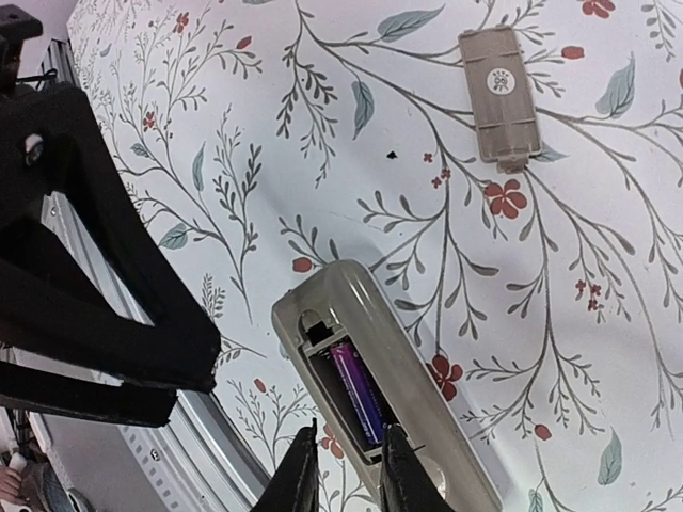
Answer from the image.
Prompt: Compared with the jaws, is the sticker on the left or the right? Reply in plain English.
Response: Looks like right.

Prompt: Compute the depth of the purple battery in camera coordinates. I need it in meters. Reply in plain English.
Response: 0.132 meters.

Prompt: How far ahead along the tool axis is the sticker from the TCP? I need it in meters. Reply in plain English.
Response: That'd be 0.073 meters.

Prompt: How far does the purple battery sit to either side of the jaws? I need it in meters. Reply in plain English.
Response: Estimate: 0.003 meters right.

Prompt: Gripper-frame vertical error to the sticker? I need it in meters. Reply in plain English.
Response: Jog 0.095 meters up.

